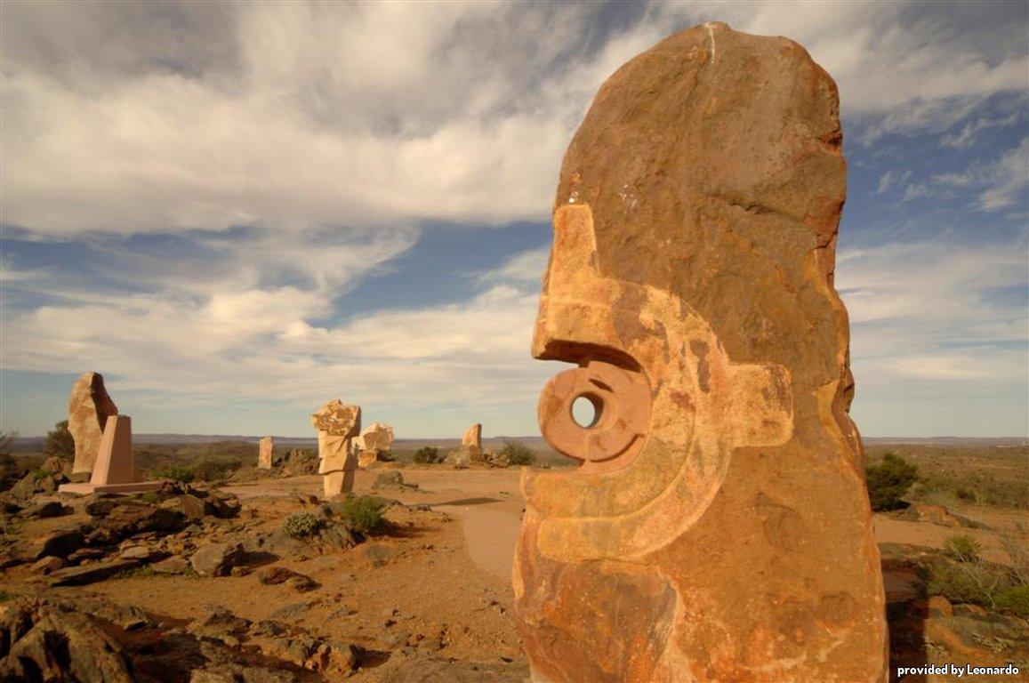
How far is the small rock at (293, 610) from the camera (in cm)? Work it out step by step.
Endpoints: (273, 617), (310, 604)
True span ≈ 39.1 cm
Span in pixels = √((310 − 273)² + (617 − 604)²) = 39 px
Focal length ≈ 600 px
Depth = focal length × true span ÷ span in pixels = 600 × 39.1 ÷ 39 = 601.5 cm
